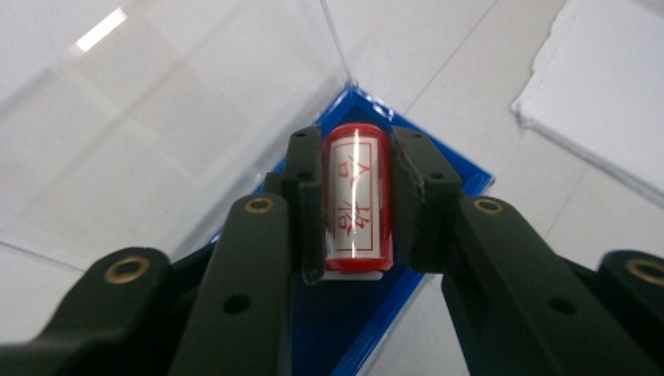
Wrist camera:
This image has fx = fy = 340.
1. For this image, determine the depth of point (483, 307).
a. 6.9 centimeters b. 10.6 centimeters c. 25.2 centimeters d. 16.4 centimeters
a
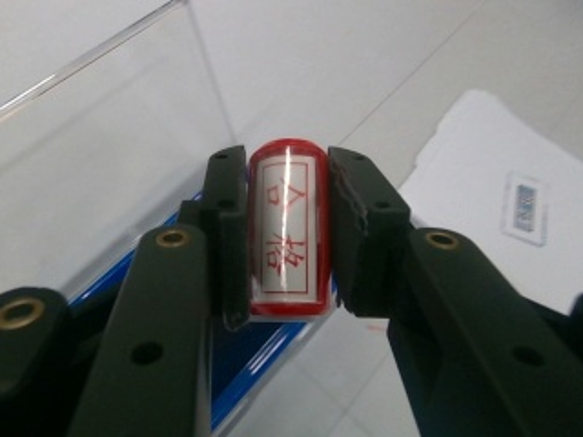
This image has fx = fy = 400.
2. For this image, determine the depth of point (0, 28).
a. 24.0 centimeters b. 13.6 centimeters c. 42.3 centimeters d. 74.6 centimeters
a
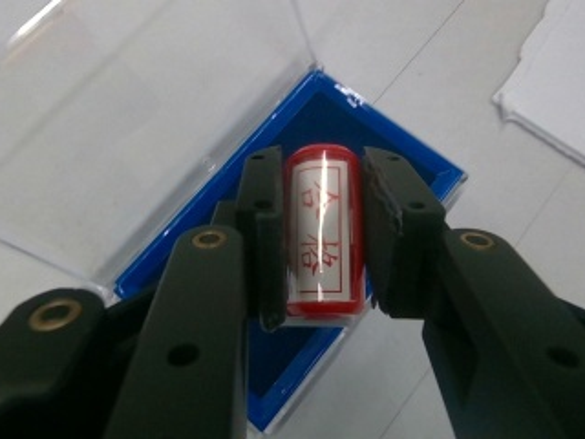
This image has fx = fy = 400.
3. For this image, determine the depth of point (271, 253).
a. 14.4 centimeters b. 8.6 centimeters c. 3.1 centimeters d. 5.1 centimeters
b
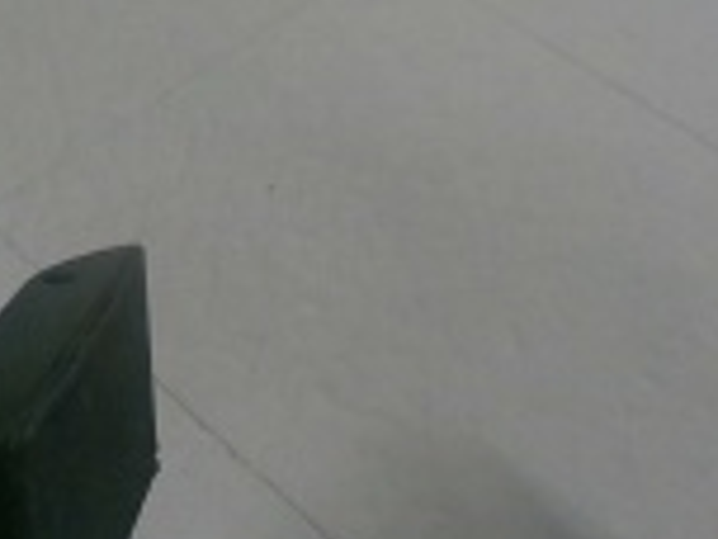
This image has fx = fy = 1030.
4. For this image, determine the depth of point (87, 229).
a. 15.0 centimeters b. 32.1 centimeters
a
